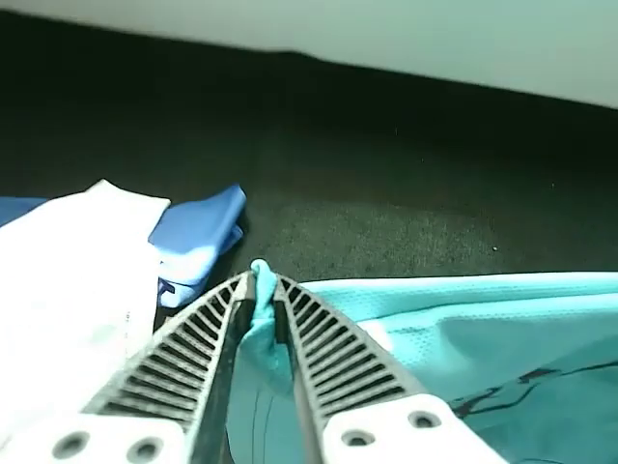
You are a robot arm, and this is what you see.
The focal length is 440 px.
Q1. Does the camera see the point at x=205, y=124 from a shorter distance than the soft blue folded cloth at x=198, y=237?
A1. No.

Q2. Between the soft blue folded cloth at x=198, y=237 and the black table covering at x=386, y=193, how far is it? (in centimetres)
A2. 19.6 centimetres or so.

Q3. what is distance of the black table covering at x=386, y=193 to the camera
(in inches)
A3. Its depth is about 18.0 inches.

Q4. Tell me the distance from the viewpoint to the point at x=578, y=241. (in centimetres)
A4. It's about 42.6 centimetres away.

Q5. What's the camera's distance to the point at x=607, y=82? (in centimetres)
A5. I'd estimate 43.6 centimetres.

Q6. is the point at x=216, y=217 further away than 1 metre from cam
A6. No.

